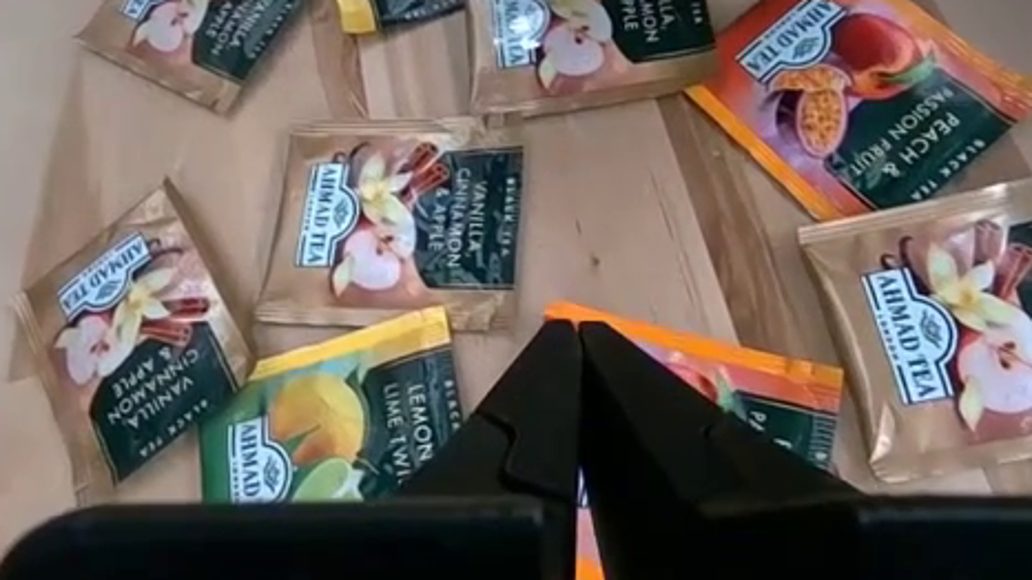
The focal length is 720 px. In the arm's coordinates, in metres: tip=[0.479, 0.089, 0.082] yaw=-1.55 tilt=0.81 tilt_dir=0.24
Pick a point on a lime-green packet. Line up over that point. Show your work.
Lime-green packet: at (339, 419)
Going straight down, the gripper lands at: (632, 425)
Offset right in the picture ≈ -0.076 m
Offset up in the picture ≈ 0.003 m
Picture right, in the arm's axes = (cos(yaw), sin(yaw)) = (cos(-1.55), sin(-1.55)) = (0.021, -1.000)
Picture up, in the arm's axes = (-sin(yaw), cos(yaw)) = (1.000, 0.021)
Move = offset right * picture right + offset up * picture up = -0.076 * (0.021, -1.000) + 0.003 * (1.000, 0.021) = (0.001, 0.076) m
New position = tip + move = (0.479, 0.089) + (0.001, 0.076) = (0.480, 0.165) m
Length of the move = sqrt(0.001^2 + 0.076^2) = 0.076 m
Lined up before moving (within 0.02 m)? 0.076 >= 0.02, so no
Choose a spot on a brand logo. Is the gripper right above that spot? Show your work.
Brand logo: at (911, 315)
Going straight down, the gripper lands at: (632, 425)
Offset right in the picture ≈ 0.072 m
Offset up in the picture ≈ 0.025 m
Picture right, in the arm's axes = (cos(yaw), sin(yaw)) = (cos(-1.55), sin(-1.55)) = (0.021, -1.000)
Picture up, in the arm's axes = (-sin(yaw), cos(yaw)) = (1.000, 0.021)
Move = offset right * picture right + offset up * picture up = 0.072 * (0.021, -1.000) + 0.025 * (1.000, 0.021) = (0.027, -0.071) m
New position = tip + move = (0.479, 0.089) + (0.027, -0.071) = (0.506, 0.018) m
Length of the move = sqrt(0.027^2 + (-0.071)^2) = 0.076 m
Lined up (within 0.02 m)? 0.076 >= 0.02, so no
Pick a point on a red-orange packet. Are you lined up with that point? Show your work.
Red-orange packet: at (862, 100)
Going straight down, the gripper lands at: (632, 425)
Offset right in the picture ≈ 0.071 m
Offset up in the picture ≈ 0.088 m
Picture right, in the arm's axes = (cos(yaw), sin(yaw)) = (cos(-1.55), sin(-1.55)) = (0.021, -1.000)
Picture up, in the arm's axes = (-sin(yaw), cos(yaw)) = (1.000, 0.021)
Move = offset right * picture right + offset up * picture up = 0.071 * (0.021, -1.000) + 0.088 * (1.000, 0.021) = (0.089, -0.069) m
New position = tip + move = (0.479, 0.089) + (0.089, -0.069) = (0.568, 0.020) m
Length of the move = sqrt(0.089^2 + (-0.069)^2) = 0.113 m
Lined up (within 0.02 m)? 0.113 >= 0.02, so no
